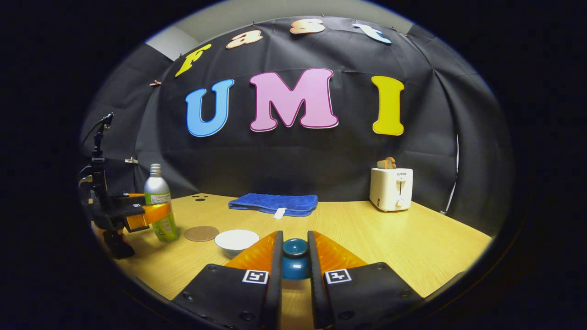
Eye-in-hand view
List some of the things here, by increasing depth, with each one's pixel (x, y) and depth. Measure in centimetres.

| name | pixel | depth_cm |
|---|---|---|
| white bowl | [232, 242] | 19.3 |
| brown round coaster | [202, 233] | 26.7 |
| white toaster | [391, 189] | 36.5 |
| yellow letter | [388, 122] | 45.5 |
| pink letter | [312, 88] | 48.7 |
| blue towel | [300, 206] | 49.6 |
| blue letter | [196, 126] | 59.5 |

